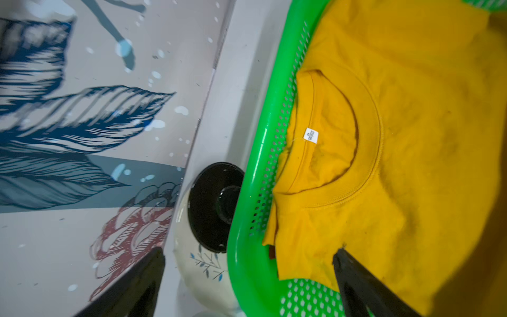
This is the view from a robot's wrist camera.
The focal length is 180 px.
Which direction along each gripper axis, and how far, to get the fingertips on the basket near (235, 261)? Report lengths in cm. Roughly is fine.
Left: 2 centimeters, then down: 9 centimeters, then forward: 6 centimeters.
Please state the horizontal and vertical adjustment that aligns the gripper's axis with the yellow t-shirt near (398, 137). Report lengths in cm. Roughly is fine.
Right: 15 centimeters, then up: 2 centimeters.
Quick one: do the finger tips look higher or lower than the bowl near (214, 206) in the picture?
Lower.
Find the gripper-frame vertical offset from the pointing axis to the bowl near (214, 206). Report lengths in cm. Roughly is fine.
Down: 11 centimeters.
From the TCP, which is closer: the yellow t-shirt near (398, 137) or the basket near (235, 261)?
The basket.
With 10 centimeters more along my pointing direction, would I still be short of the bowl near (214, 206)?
Yep.
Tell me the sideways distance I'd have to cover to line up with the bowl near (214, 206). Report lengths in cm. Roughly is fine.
Left: 6 centimeters.
